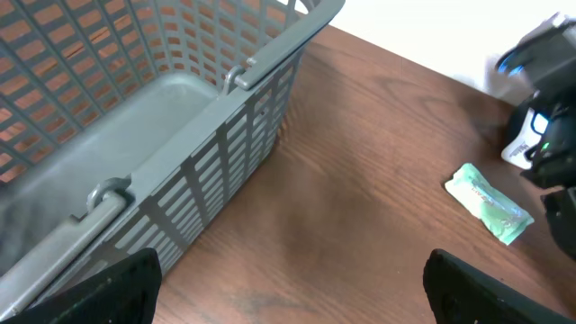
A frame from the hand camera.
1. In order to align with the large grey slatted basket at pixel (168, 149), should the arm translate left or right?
left
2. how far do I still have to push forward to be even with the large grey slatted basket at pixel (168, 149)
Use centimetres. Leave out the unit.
7.9
